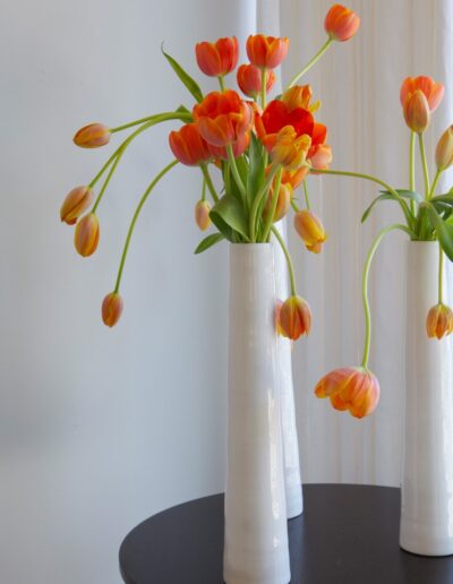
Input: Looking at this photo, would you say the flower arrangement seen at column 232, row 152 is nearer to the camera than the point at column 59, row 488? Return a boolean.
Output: true
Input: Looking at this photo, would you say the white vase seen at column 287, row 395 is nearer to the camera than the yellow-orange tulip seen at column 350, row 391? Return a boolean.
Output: false
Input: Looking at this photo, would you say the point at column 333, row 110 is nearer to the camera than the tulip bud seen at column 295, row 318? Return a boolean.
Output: false
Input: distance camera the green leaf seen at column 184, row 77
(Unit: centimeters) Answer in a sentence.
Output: From the lens, the green leaf seen at column 184, row 77 is about 178.4cm away.
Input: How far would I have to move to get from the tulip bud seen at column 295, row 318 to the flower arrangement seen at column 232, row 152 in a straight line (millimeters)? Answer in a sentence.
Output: The tulip bud seen at column 295, row 318 and the flower arrangement seen at column 232, row 152 are 225mm apart.
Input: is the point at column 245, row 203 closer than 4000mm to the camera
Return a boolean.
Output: true
